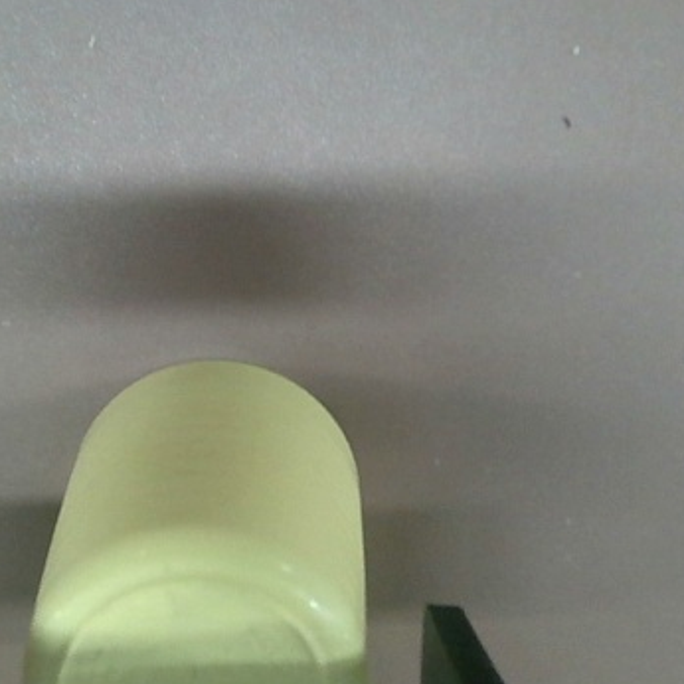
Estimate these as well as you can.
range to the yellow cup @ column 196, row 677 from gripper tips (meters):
0.045
